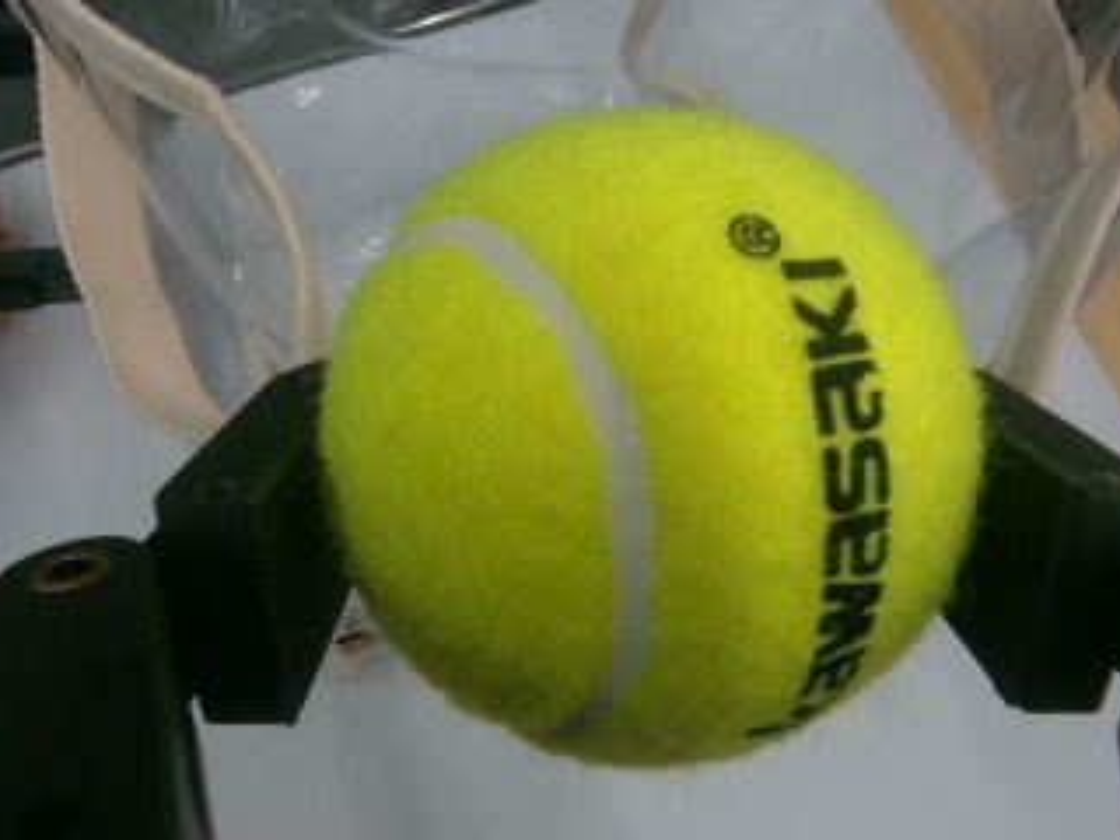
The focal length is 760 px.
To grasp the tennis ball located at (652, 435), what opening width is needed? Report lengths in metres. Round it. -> 0.06
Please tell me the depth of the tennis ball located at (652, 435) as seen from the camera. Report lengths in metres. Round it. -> 0.06
